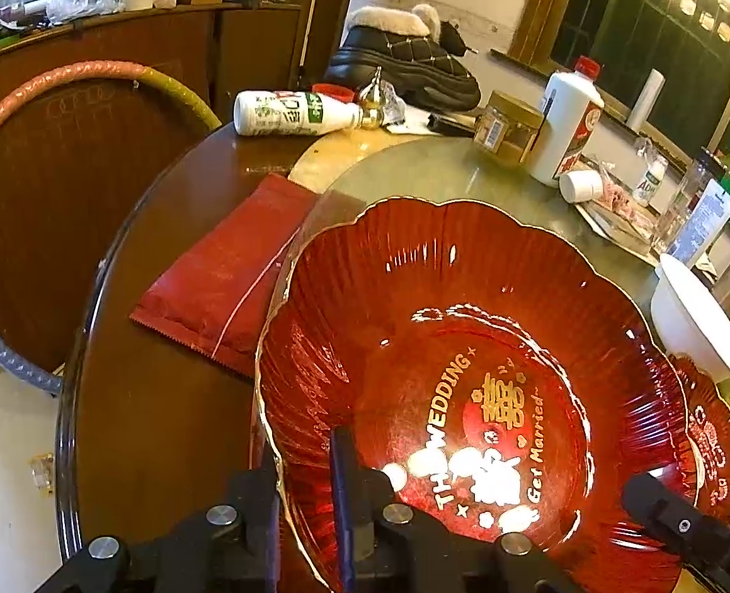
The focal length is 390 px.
Q: Please report the distance between the lens and pixel x=504, y=121. Give it in inches.
A: Approximately 16.2 in.
Q: farther from camera: the white liquor bottle at x=568, y=114 or the red scalloped wedding plate at x=452, y=366?
A: The white liquor bottle.
Q: i need the depth for the jar at x=505, y=127
Give it in inches.
A: Approximately 16.3 in.
Q: How much more depth does pixel x=298, y=68 have than the red packet at x=225, y=277? Give it in inches.
A: Approximately 45.4 in.
Q: how far apart the red packet at x=225, y=277 and the white liquor bottle at x=568, y=114
Give it in inches.
A: Approximately 17.3 in.
Q: At what distance from the camera does pixel x=31, y=97 appear? Give it in inches.
A: Approximately 20.9 in.
Q: From the camera's point of view, is pixel x=377, y=158 or pixel x=255, y=63 farther away?
A: Pixel x=255, y=63.
